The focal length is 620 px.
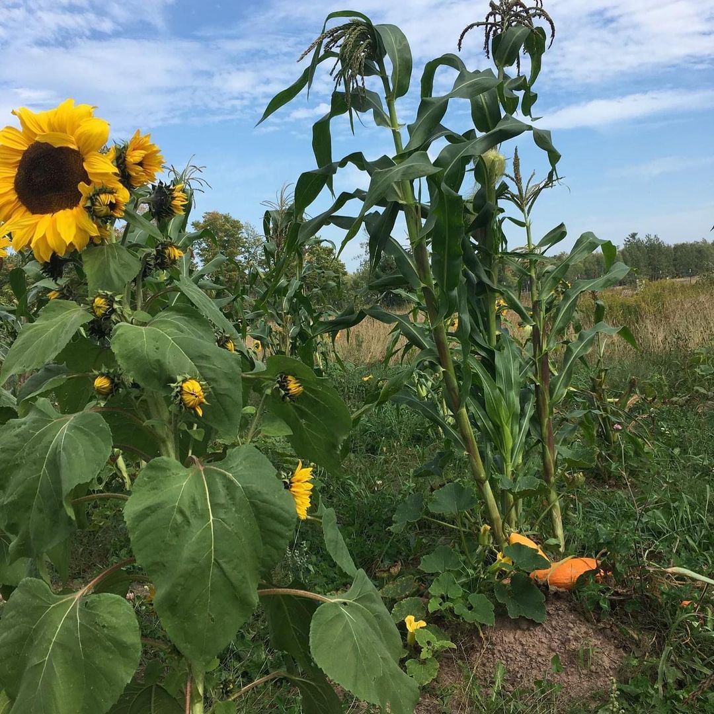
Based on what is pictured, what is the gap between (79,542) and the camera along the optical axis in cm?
338

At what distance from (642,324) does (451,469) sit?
5539 mm

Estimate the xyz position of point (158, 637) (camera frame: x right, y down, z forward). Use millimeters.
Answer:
(-787, 1112, 2449)

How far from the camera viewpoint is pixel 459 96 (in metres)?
2.32

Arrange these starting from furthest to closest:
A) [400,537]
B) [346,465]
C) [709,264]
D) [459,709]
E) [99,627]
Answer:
[709,264]
[346,465]
[400,537]
[459,709]
[99,627]

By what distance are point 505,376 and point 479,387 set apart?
6.1 inches

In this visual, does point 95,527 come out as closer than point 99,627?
No

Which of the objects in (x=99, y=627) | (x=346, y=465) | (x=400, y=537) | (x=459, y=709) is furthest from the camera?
(x=346, y=465)

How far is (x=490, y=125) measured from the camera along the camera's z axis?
8.29 ft

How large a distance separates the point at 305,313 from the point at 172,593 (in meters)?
4.70

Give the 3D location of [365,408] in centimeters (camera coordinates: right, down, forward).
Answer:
(3, 19, 231)

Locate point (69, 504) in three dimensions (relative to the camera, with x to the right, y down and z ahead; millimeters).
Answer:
(-556, 285, 1192)

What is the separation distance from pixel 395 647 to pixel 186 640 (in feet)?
2.01

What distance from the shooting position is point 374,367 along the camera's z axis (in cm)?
819

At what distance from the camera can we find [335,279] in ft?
20.9

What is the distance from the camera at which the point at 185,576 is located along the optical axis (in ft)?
3.55

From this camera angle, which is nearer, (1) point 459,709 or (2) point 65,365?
(2) point 65,365

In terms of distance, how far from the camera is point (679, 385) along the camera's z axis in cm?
582

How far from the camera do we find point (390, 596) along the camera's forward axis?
2.52m

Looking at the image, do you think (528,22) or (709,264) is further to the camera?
(709,264)

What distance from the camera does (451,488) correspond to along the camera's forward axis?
8.61ft

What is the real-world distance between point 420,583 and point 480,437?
0.71 meters

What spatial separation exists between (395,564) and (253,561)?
1.84m
